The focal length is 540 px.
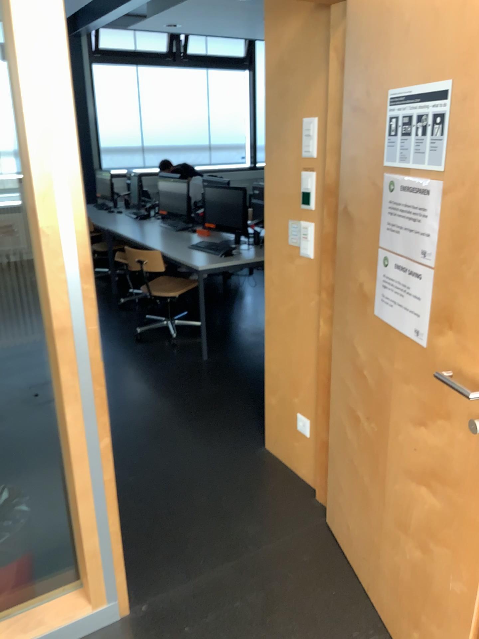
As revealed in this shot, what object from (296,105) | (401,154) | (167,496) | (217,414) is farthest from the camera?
(217,414)

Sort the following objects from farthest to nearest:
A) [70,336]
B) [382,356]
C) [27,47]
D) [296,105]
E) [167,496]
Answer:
[167,496] → [296,105] → [382,356] → [70,336] → [27,47]

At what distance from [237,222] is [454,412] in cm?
357

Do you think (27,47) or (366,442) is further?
(366,442)

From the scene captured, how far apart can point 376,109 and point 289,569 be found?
1.65 meters

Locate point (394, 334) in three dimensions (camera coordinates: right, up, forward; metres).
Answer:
(0.44, -0.06, 1.53)

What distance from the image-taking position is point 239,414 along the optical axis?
10.6 ft

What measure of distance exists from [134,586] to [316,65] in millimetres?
2026

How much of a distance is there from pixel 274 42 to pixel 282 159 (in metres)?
0.46

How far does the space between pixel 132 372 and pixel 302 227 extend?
2.01 m

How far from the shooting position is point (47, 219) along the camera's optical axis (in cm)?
140

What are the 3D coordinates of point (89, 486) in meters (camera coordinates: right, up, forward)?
(-0.47, -0.55, 1.68)

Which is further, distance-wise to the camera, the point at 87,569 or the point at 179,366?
the point at 179,366

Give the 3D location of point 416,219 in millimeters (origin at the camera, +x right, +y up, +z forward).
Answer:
(454, 236, 1365)

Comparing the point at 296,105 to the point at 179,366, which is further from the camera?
the point at 179,366

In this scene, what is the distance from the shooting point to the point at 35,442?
2.98 meters

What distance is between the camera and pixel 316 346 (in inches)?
87.4

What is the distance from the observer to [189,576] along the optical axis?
2.03 m

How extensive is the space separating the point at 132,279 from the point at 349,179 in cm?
293

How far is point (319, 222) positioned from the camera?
209 centimetres

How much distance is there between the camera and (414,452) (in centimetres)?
147

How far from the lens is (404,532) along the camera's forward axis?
1.58 metres

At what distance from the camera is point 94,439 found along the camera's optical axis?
165 cm
